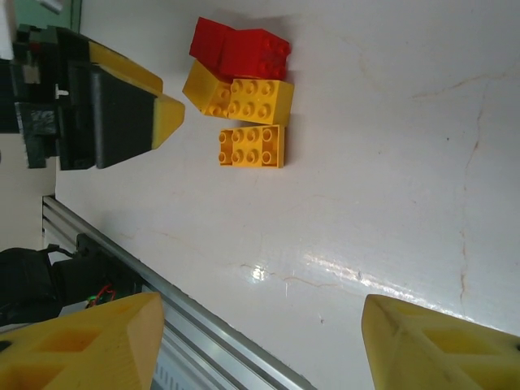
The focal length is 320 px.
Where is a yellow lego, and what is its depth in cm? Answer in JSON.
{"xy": [255, 146], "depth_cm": 24.5}
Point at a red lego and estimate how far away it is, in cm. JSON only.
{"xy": [253, 53], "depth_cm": 22.4}
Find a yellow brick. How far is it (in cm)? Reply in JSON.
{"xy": [208, 93], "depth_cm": 25.8}
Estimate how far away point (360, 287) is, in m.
0.214
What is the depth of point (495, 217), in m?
0.163
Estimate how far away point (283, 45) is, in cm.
23.2
